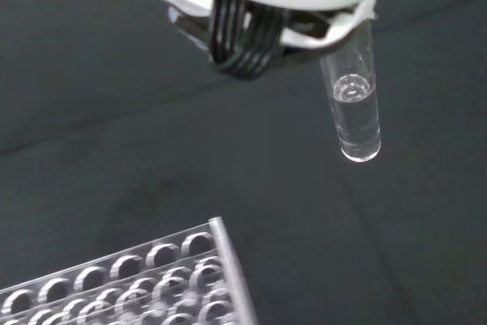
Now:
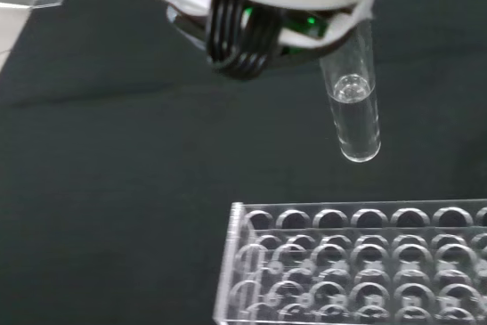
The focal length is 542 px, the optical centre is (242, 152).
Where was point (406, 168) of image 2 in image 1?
[61, 240]
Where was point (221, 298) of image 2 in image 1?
out of view
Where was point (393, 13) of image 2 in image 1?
[51, 90]
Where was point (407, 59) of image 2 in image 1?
[63, 132]
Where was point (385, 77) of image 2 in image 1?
[44, 154]
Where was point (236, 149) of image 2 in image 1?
out of view
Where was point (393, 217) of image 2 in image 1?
[42, 294]
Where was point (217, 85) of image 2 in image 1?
out of view
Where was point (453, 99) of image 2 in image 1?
[103, 162]
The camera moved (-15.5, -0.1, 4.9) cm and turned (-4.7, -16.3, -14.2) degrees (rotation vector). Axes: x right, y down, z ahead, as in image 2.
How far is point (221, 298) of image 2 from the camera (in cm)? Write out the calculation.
Match in image 1: out of view, so can't triangulate
Depth ≈ 32.5 cm
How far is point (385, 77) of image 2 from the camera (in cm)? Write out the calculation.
Match in image 1: (44, 154)
Lens distortion: small
With the camera's turn undone = (44, 154) rotated by (4.7, 16.3, 14.2) degrees = (215, 83)
Shift in x = 215 - 385 = -170 px
Pixels from centre = 215 - 242 = -27 px
Depth = (focal length * move right - pixels from centre * move ahead) / shift = (542 * (-15.5) - (-27) * 4.9) / (-170) = (-8401 - (-132.3)) / (-170) = -8268.7 / (-170) = 48.6 cm
